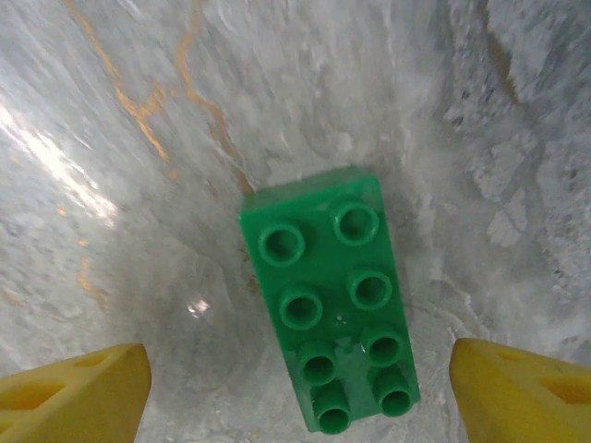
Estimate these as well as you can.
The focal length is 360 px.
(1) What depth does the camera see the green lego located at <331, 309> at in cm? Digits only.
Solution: 8.4
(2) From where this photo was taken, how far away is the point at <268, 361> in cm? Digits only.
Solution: 11.0
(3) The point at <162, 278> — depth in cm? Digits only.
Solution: 9.9
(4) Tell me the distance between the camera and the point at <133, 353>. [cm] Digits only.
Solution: 8.6
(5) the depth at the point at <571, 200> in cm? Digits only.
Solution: 10.4
